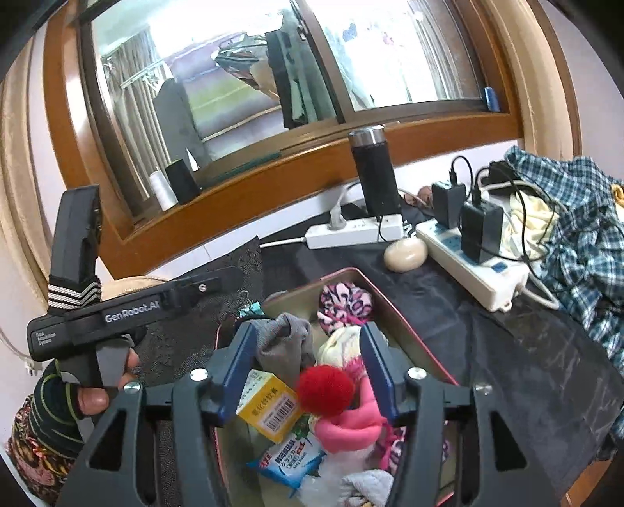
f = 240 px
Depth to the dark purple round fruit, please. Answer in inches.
This photo doesn't show any dark purple round fruit.
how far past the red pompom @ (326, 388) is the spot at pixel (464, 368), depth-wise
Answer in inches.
0.9 in
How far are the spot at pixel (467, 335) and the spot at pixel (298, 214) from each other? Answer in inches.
19.2 in
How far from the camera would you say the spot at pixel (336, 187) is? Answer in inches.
23.3 in
